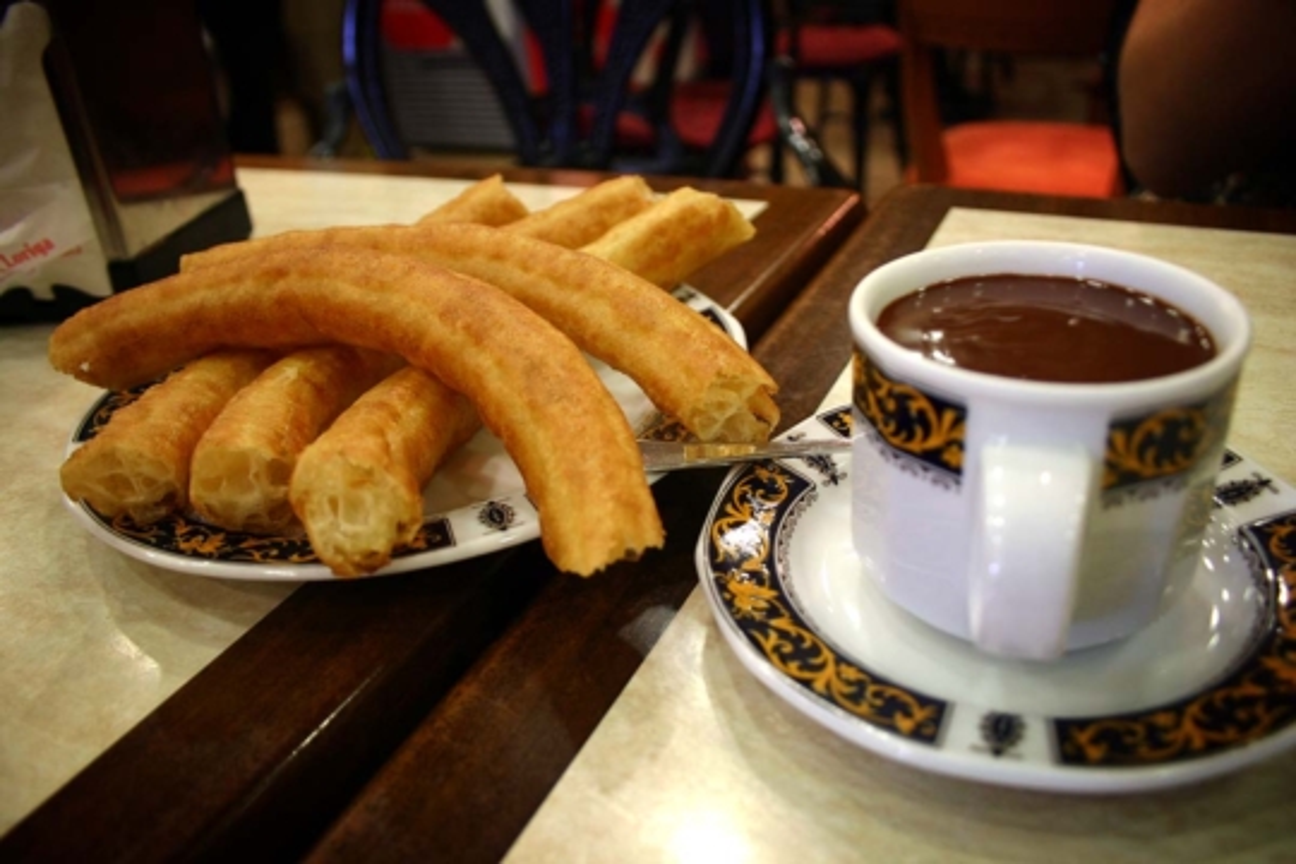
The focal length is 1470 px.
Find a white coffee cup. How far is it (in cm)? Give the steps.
Pixel: (1033, 466)
Edge pixels: (865, 567), (1249, 337)
Size in the image = √((1249 - 865)² + (567 - 337)²) = 448 px
Actual size ≈ 8.4 cm
Depth = focal length × actual size / size in the image = 1470 × 8.4 / 448 = 27.6 cm
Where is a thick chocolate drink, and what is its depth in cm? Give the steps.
Pixel: (1047, 330)
Edge pixels: (879, 318), (1213, 342)
Size in the image = √((1213 - 879)² + (342 - 318)²) = 335 px
Actual size ≈ 6.8 cm
Depth = focal length × actual size / size in the image = 1470 × 6.8 / 335 = 29.8 cm
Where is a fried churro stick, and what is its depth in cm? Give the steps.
Pixel: (421, 332)
Edge pixels: (109, 298), (642, 462)
Size in the image = √((642 - 109)² + (462 - 298)²) = 558 px
Actual size ≈ 13.7 cm
Depth = focal length × actual size / size in the image = 1470 × 13.7 / 558 = 36.1 cm
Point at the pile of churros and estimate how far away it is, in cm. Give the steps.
Pixel: (418, 373)
Edge pixels: (66, 466), (742, 351)
Size in the image = √((742 - 66)² + (466 - 351)²) = 686 px
Actual size ≈ 17.2 cm
Depth = focal length × actual size / size in the image = 1470 × 17.2 / 686 = 36.9 cm
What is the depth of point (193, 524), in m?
0.348
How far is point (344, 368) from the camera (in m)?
0.387
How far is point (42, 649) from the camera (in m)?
0.332
